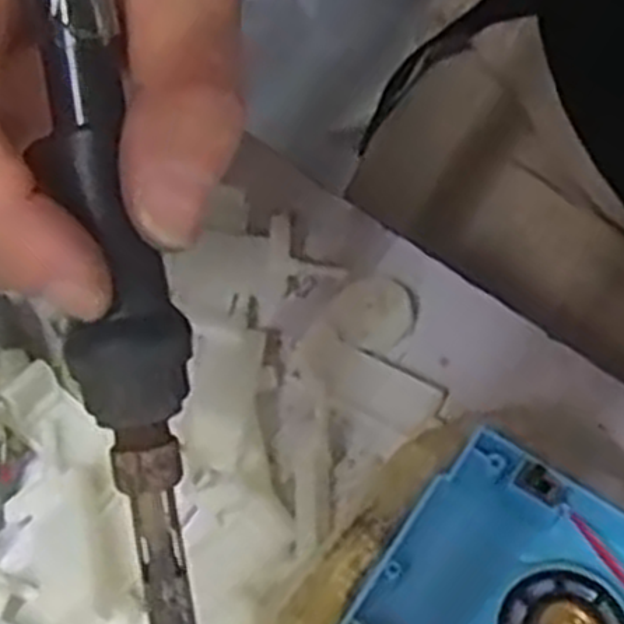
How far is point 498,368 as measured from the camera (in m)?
0.312

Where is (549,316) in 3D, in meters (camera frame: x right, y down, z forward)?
(0.088, 0.001, 0.404)

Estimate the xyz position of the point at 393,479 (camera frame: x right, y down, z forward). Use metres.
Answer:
(0.019, 0.039, 0.259)

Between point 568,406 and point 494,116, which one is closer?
point 568,406

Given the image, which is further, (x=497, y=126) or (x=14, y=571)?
(x=497, y=126)

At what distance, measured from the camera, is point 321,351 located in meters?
0.302

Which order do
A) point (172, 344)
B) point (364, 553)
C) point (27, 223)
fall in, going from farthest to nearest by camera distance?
1. point (364, 553)
2. point (172, 344)
3. point (27, 223)

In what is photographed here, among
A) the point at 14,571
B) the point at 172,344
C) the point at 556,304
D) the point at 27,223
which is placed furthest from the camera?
the point at 556,304

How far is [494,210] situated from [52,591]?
227 mm

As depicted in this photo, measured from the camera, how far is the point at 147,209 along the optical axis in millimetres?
180

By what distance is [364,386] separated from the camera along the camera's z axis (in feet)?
0.996

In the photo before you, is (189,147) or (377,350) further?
(377,350)

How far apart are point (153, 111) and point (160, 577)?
8.4 cm

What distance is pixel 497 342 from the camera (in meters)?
0.316

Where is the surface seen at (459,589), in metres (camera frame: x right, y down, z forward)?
(0.033, 0.063, 0.254)

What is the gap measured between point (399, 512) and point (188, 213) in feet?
0.328

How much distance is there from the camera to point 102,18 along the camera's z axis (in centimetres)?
18.5

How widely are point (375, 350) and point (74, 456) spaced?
0.293ft

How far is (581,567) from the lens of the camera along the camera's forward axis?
25.2cm

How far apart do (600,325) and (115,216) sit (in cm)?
25.5

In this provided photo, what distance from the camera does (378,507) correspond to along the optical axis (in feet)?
0.823

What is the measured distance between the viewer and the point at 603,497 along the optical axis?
257 mm
